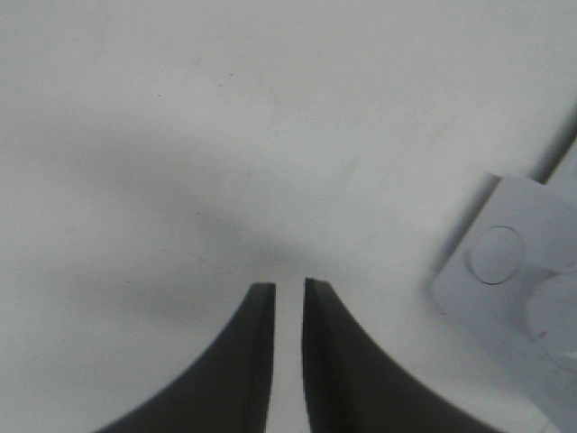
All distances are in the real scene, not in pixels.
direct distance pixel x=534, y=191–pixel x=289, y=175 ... 14.8 cm.
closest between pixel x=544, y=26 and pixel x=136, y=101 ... Pixel x=136, y=101.
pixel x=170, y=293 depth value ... 26.9 cm.
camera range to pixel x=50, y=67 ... 21.1 cm.
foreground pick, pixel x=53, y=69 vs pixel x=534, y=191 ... Pixel x=53, y=69.
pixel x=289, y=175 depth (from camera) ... 26.0 cm.
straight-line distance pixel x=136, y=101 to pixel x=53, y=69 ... 3.8 cm.
